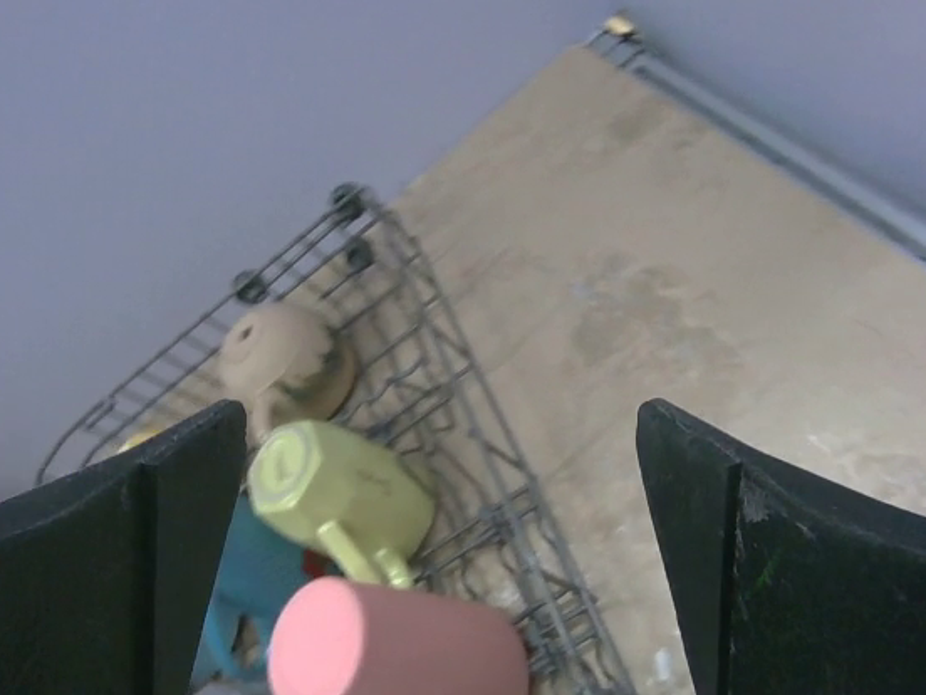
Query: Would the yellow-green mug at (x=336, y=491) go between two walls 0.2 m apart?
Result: Yes
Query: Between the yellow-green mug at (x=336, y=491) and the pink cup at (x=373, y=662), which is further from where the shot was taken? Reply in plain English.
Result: Looking at the pink cup at (x=373, y=662) and the yellow-green mug at (x=336, y=491), the one further back is the yellow-green mug.
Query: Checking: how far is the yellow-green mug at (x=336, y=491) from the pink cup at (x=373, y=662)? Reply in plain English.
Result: The segment joining the yellow-green mug at (x=336, y=491) and the pink cup at (x=373, y=662) has a length of 12.5 cm.
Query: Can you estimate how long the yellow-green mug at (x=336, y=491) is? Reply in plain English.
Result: In the real world, the longest dimension of the yellow-green mug at (x=336, y=491) is about 12.5 cm.
